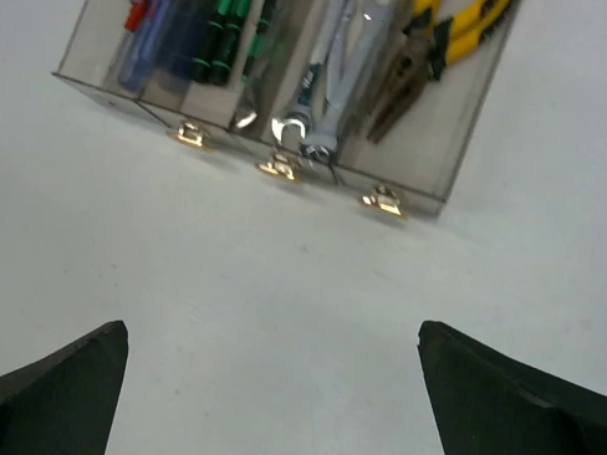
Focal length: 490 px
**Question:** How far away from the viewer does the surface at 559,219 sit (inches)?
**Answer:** Somewhere near 14.3 inches.

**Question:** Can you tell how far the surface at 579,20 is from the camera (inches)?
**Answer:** About 14.8 inches.

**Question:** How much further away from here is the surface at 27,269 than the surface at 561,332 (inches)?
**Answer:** My estimate is 3.1 inches.

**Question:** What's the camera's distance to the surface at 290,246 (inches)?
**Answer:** Roughly 15.5 inches from the viewpoint.

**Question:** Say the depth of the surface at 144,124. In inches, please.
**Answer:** The depth is 16.9 inches.

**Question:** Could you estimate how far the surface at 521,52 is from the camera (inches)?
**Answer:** Its depth is about 15.0 inches.

